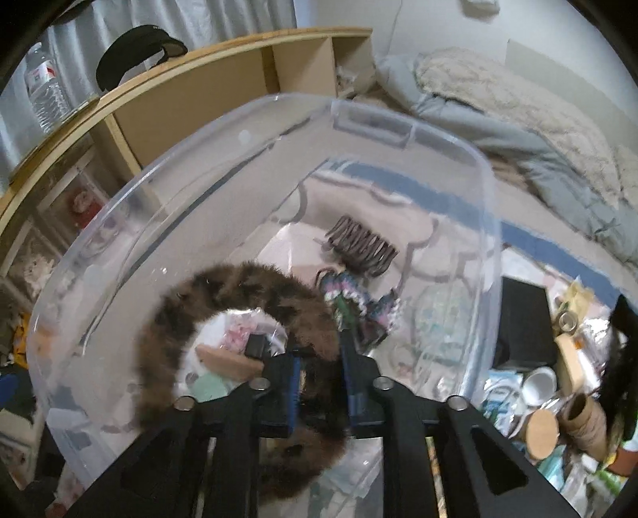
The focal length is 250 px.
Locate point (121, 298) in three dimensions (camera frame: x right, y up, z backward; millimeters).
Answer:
(-361, -44, -336)

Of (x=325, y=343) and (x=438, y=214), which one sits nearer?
(x=325, y=343)

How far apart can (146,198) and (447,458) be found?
0.24 m

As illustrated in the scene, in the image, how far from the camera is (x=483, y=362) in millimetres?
87

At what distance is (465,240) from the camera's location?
343 millimetres

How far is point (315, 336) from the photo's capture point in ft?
0.34

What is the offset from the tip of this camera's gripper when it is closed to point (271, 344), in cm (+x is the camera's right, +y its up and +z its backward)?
(-5.7, -4.2, -13.4)

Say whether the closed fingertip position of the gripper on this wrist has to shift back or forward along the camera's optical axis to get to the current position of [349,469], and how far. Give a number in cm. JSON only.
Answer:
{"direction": "forward", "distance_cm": 5.3}

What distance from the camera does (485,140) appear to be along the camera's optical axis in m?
0.43

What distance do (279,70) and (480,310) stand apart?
994mm

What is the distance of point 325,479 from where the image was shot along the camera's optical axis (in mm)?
186

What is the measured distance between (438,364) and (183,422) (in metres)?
0.28

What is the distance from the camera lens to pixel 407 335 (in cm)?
28.6

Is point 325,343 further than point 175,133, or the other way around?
point 175,133

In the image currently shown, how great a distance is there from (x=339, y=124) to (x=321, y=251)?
0.18 m

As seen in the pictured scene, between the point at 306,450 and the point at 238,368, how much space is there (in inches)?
6.85

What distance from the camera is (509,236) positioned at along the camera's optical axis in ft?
1.11

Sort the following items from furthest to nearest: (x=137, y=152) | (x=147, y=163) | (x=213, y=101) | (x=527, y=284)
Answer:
(x=213, y=101) > (x=147, y=163) > (x=137, y=152) > (x=527, y=284)

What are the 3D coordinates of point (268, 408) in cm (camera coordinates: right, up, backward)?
(-1.7, -4.3, -7.0)

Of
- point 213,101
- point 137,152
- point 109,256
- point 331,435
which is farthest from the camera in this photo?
point 213,101

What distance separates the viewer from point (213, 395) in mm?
236

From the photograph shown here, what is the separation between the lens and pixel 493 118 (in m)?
0.39

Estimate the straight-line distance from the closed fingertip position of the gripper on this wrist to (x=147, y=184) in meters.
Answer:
0.18

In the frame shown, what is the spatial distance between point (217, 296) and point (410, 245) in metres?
0.32

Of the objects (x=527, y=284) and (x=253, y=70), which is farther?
(x=253, y=70)

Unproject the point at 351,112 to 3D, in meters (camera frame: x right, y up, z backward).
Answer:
(0.034, 0.182, -0.231)

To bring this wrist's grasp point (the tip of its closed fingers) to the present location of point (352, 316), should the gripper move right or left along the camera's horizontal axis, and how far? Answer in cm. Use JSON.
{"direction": "right", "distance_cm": 3.5}
